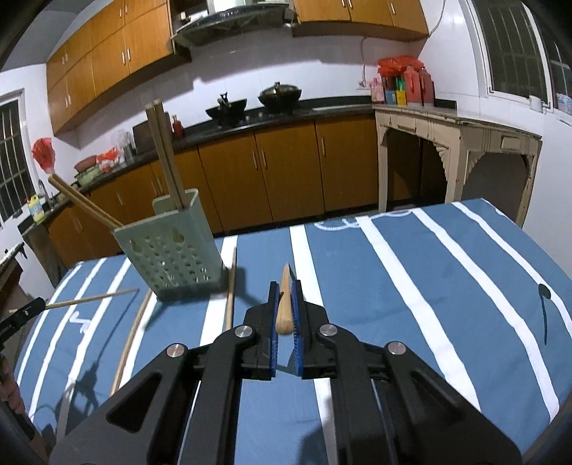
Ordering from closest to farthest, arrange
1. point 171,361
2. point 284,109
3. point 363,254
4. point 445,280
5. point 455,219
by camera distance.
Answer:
point 171,361, point 445,280, point 363,254, point 455,219, point 284,109

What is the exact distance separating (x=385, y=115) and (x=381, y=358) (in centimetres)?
132.4

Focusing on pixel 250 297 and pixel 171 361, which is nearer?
pixel 171 361

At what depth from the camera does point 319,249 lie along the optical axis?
36.5cm

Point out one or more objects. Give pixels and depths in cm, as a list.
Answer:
- holder [172, 257]: 26.9 cm
- pale side table [458, 157]: 56.8 cm

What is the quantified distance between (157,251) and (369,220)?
370 millimetres

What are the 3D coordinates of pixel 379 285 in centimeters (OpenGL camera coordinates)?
(12.8, -7.3, -27.6)

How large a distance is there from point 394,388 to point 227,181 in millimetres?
1480

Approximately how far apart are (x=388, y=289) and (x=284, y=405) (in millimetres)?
195

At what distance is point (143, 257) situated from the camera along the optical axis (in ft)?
0.856

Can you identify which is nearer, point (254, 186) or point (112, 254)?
point (254, 186)

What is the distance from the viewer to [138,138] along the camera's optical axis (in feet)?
5.275

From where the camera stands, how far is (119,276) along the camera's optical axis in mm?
379

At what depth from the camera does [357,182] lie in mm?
1471

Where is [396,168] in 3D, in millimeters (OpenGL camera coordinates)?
(799, 463, -1411)

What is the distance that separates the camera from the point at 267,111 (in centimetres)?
146.6

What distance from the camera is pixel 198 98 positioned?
1.550 meters

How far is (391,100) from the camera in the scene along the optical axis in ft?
4.811
